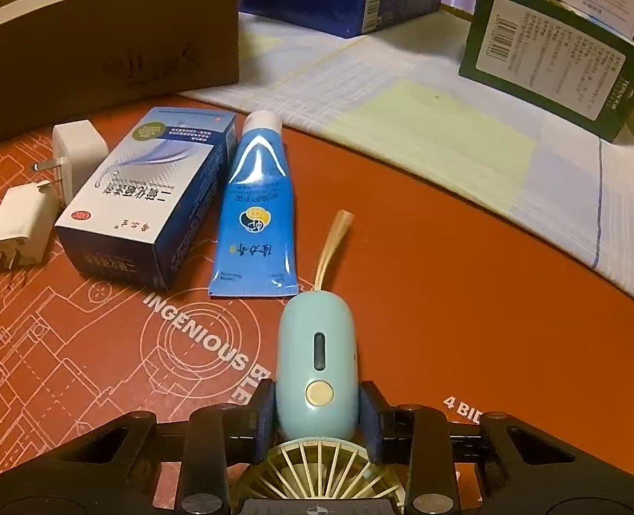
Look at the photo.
Query: What distance separates the point at [393, 263] from the camera?
Result: Roughly 22.2 cm from the viewpoint.
Query: Of the point at [554, 298] and the point at [333, 171], which is a longer way from the camera?
Result: The point at [333, 171], it's more distant.
Query: What's the as-the-crow-flies distance from the point at [614, 387] to the point at [259, 248]?
Result: Straight line: 22.8 cm.
